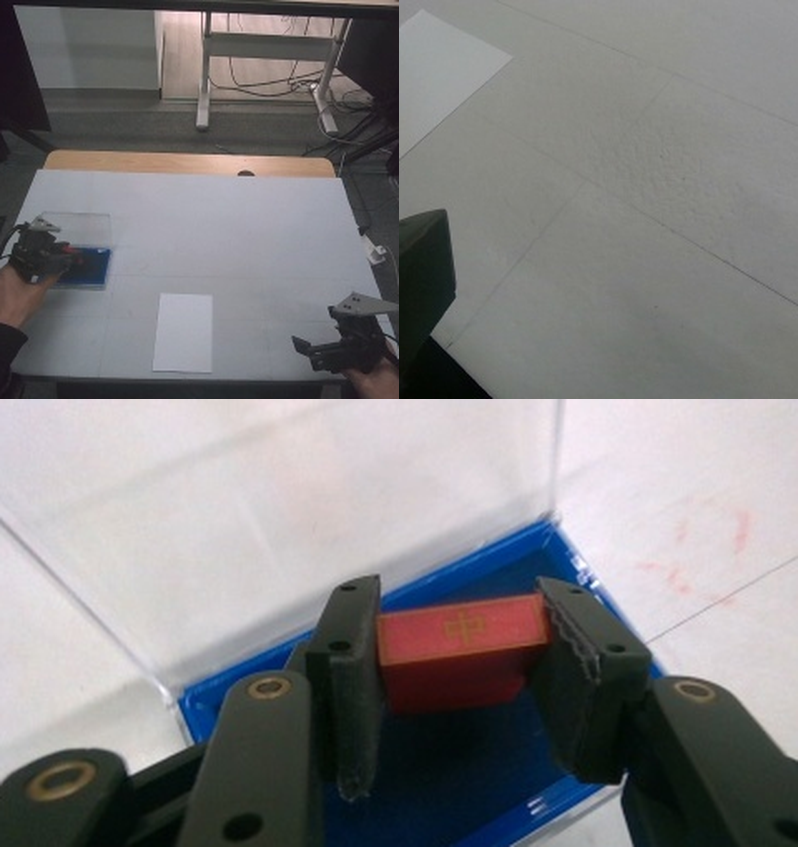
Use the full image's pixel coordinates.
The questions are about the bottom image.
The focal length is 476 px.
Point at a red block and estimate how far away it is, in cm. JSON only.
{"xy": [458, 652], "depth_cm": 9.5}
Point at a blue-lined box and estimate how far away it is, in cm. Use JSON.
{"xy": [442, 781], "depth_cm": 13.5}
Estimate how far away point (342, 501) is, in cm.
18.2
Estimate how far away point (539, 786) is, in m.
0.13
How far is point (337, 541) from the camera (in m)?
0.18
